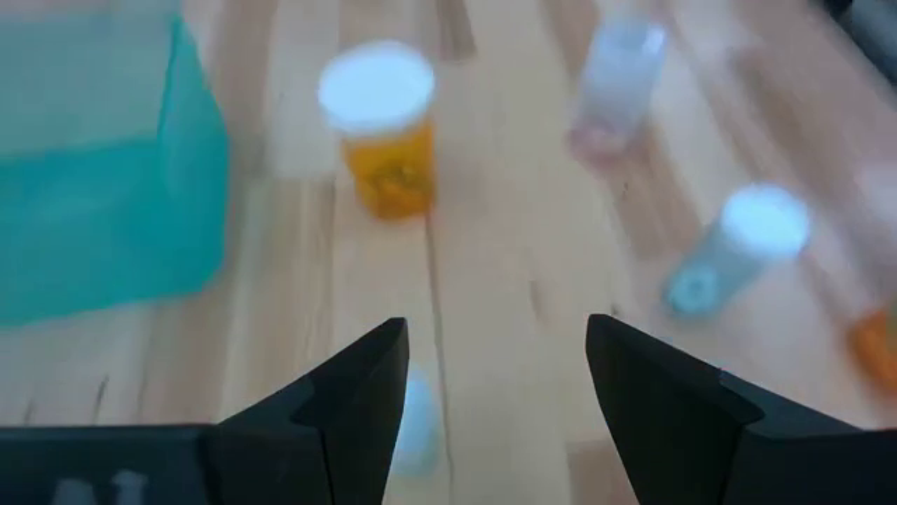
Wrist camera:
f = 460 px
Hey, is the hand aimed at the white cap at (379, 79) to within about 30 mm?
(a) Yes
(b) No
b
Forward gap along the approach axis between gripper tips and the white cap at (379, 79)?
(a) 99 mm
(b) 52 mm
a
